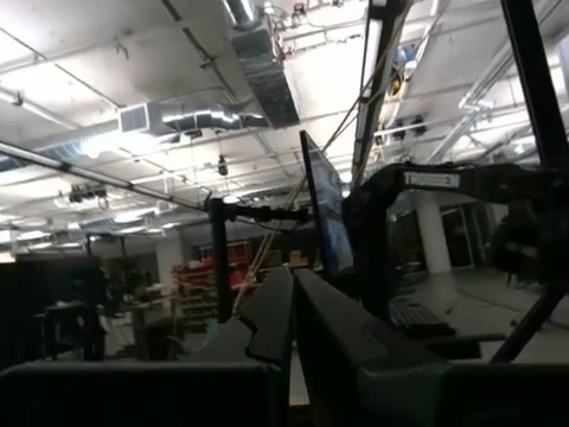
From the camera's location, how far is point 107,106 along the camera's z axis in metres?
3.059

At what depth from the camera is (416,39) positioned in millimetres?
3174

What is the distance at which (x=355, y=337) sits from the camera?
6.6cm

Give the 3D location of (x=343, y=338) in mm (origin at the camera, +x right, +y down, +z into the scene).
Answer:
(10, 21, 66)

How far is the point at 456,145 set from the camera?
4970mm

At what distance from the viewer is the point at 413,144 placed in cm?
485.0

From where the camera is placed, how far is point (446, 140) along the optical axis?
4.843 m

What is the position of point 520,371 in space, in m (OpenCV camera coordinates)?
(0.021, 0.014, 0.036)

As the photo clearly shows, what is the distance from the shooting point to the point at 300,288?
93 millimetres

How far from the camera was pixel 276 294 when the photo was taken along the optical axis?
0.280 feet

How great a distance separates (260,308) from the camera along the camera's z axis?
0.250 feet
